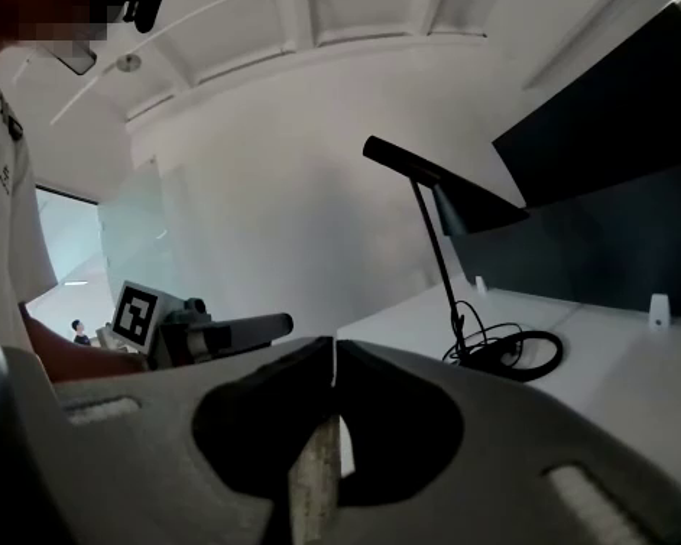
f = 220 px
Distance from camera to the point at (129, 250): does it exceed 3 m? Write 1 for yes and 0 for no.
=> 0
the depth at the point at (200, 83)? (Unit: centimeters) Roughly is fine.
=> 164 cm or so.
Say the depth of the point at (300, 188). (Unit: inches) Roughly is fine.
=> Somewhere near 67 in.
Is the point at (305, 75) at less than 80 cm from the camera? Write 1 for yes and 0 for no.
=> 0
